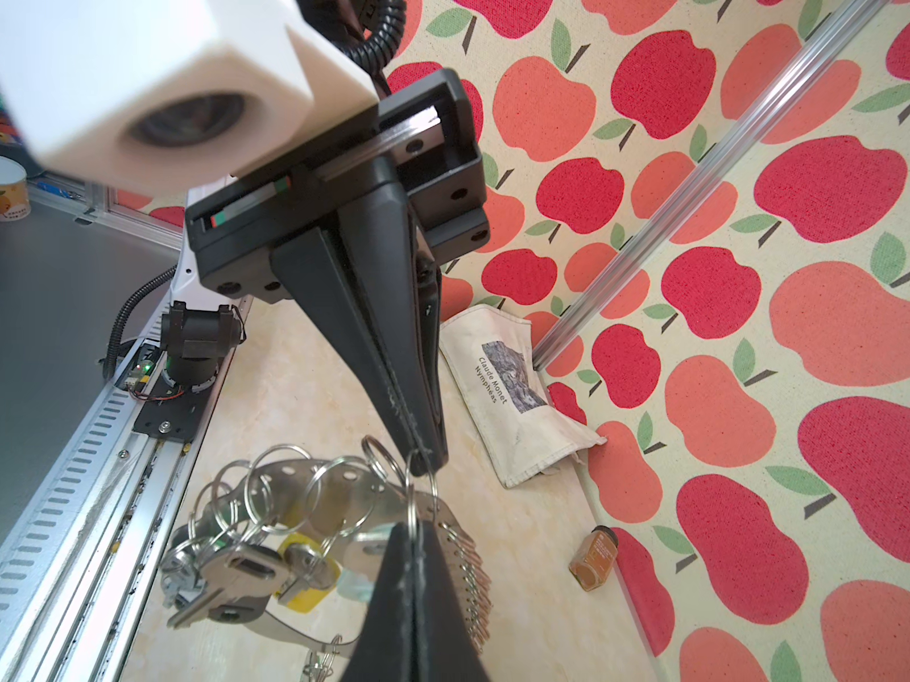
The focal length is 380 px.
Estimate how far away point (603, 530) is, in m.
0.67
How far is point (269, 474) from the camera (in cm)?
13.0
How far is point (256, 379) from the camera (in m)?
0.61
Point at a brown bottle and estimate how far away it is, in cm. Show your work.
Location: (593, 562)
Endpoints: (580, 584), (612, 530)
Apparent span = sqrt((612 - 580)^2 + (584 - 530)^2) = 63 px
True span: about 10.7 cm
Distance = focal length * true span / apparent span = 380 * 10.7 / 63 = 64.5 cm
